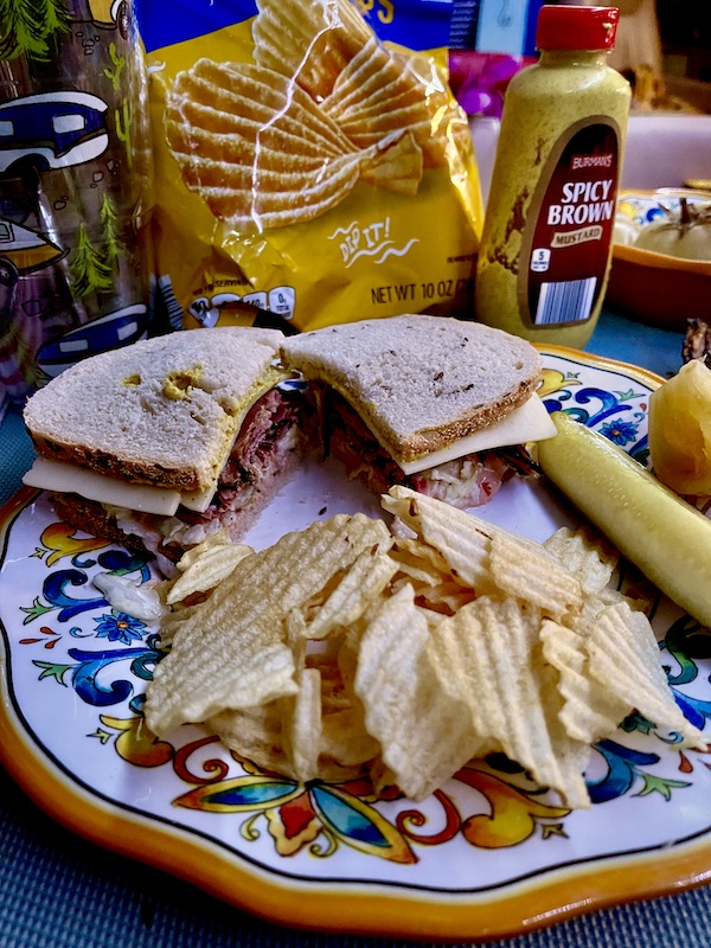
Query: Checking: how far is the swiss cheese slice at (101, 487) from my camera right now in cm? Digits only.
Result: 31.0
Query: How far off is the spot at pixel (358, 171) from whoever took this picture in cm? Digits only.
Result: 40.4
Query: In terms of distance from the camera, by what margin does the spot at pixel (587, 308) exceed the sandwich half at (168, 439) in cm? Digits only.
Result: 9.9
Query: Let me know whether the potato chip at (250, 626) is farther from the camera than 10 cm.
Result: yep
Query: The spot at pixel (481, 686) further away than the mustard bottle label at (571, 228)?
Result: nope
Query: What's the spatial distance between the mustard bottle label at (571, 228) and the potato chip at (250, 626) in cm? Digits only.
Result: 21.9
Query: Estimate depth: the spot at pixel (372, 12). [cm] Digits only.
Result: 40.5
